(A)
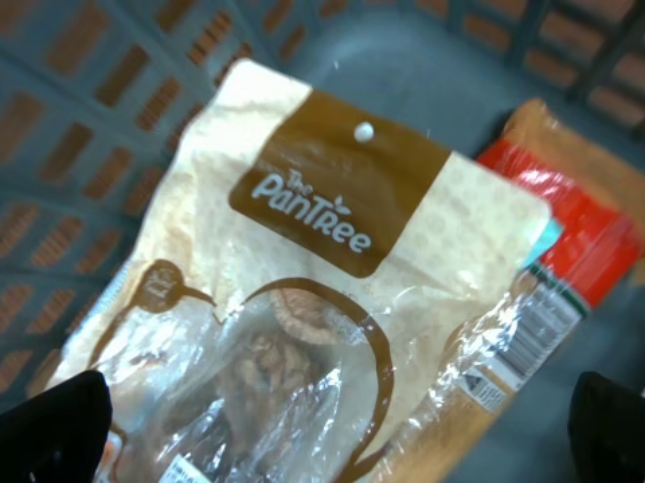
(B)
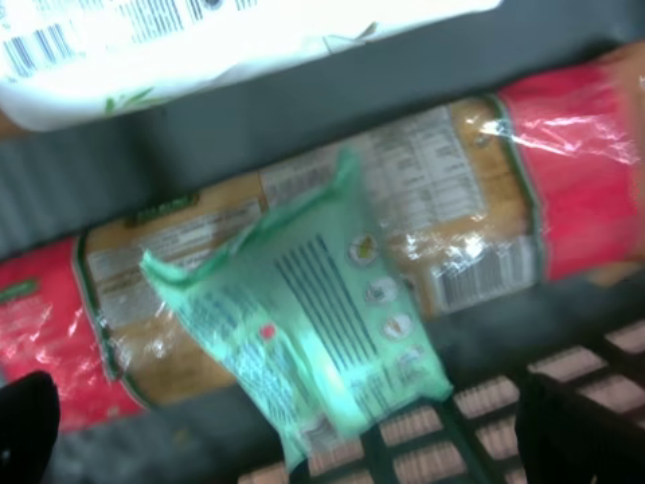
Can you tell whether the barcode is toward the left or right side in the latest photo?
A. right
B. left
A
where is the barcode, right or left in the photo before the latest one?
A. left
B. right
B
